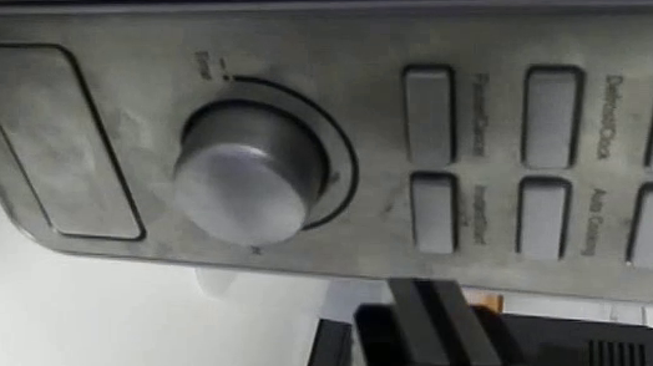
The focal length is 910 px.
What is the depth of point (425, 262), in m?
0.195
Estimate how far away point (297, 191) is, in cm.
17.5
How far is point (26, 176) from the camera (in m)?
0.210
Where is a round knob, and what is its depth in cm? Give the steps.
Pixel: (251, 166)
Edges: (181, 153), (318, 196)
Apparent size = √((318 - 181)² + (196 - 153)²) = 144 px
True size ≈ 2.8 cm
Distance from the camera = focal length · true size / apparent size = 910 · 2.8 / 144 = 17.7 cm
